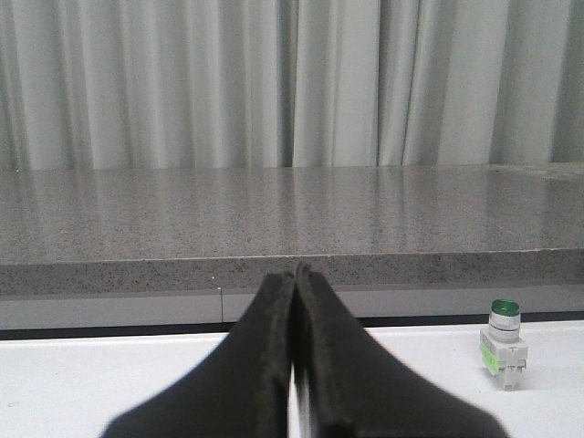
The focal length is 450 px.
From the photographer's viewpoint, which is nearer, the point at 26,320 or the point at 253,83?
the point at 26,320

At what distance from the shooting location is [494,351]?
16.70 inches

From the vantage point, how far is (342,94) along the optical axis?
110.3 centimetres

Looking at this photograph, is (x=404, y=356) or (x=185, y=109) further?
(x=185, y=109)

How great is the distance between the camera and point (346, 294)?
533mm

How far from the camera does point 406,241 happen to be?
1.838ft

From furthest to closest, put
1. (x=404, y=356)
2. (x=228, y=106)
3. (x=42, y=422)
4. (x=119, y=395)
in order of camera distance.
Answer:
(x=228, y=106), (x=404, y=356), (x=119, y=395), (x=42, y=422)

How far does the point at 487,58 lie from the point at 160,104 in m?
0.81

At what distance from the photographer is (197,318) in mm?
544

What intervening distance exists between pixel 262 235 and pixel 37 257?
10.42 inches

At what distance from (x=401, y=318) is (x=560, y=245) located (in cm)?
20.6

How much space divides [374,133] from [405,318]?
2.175ft

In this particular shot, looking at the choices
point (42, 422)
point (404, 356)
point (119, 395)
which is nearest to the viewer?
point (42, 422)

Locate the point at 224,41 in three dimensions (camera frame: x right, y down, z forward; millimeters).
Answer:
(-161, -368, 1053)

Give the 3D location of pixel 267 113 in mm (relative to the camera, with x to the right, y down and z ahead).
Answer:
(-62, -211, 1108)

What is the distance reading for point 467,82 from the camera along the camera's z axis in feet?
3.75

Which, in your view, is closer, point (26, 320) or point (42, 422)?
point (42, 422)

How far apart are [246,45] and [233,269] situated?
0.72 metres

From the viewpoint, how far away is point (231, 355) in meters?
0.08

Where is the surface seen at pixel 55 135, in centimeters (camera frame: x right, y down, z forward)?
(-58.3, -15.5, 110.7)

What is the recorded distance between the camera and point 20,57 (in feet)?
3.39

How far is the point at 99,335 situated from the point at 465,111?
99.6cm

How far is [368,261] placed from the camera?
52.0 centimetres
